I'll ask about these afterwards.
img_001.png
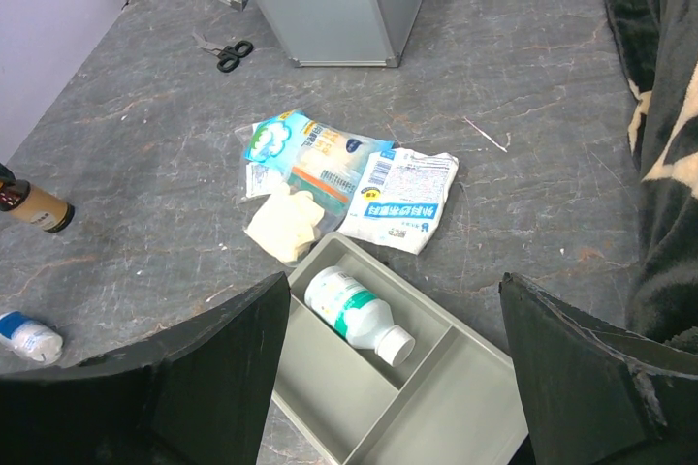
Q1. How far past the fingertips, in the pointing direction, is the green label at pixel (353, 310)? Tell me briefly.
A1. Around 8.7 cm to go.

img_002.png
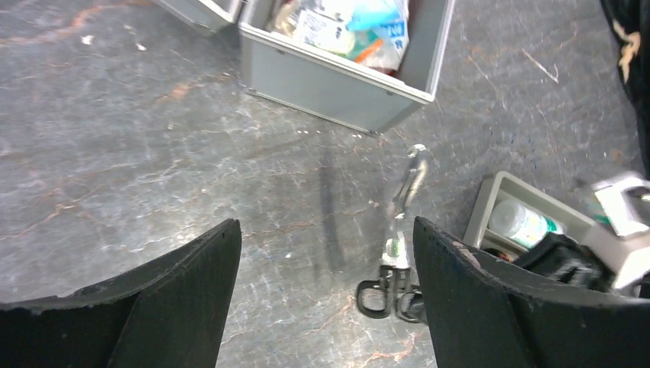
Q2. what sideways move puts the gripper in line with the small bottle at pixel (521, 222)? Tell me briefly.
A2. 21.1 cm to the right, approximately.

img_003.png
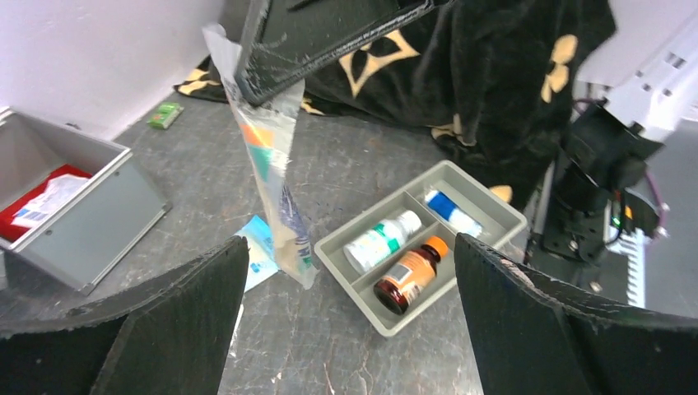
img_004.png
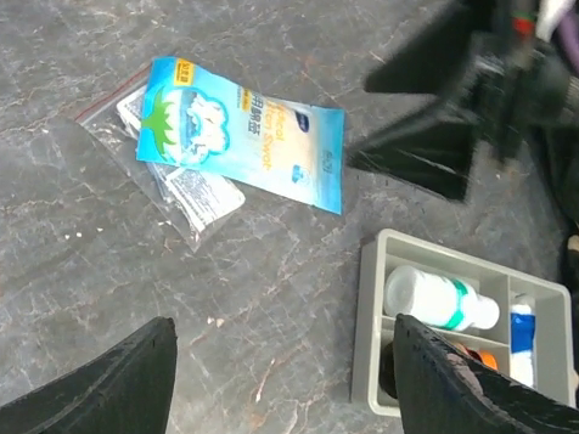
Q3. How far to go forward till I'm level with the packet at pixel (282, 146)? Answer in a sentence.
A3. The packet at pixel (282, 146) is 24.8 cm ahead.

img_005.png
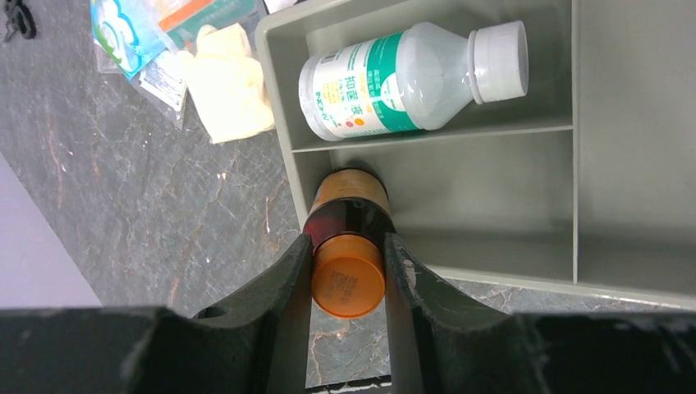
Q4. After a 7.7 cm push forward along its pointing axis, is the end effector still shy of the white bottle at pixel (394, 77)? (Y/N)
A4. N

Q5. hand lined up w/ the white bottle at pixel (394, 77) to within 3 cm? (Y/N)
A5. N

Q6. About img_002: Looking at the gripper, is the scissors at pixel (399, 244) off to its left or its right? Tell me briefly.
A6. Right, that's it.

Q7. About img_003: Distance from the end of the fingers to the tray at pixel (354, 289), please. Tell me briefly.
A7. Looks like 26.3 cm.

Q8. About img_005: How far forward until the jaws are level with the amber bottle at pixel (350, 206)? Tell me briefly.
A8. About 1.7 cm, forward only.

